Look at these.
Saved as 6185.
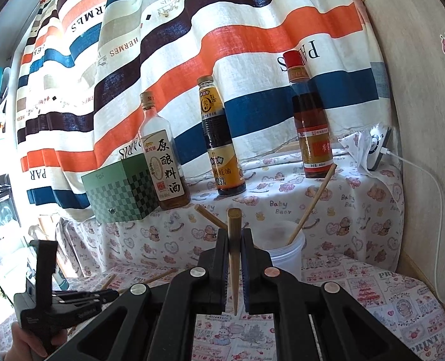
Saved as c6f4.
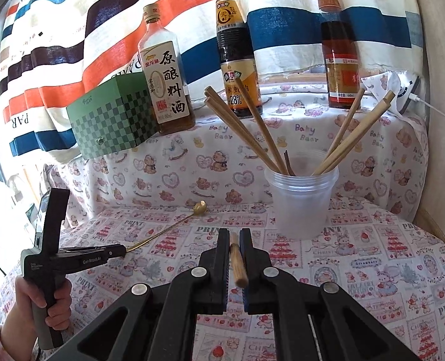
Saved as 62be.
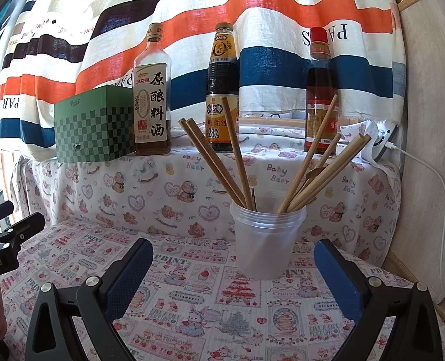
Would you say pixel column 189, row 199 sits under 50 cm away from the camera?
Yes

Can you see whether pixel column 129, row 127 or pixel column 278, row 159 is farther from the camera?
Pixel column 129, row 127

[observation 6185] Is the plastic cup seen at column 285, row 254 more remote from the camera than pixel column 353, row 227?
No

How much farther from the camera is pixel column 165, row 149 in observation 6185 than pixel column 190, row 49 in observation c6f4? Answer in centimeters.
7.8 cm

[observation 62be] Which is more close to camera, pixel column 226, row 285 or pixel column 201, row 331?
Pixel column 201, row 331

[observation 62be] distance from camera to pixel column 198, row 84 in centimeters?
33.8 cm

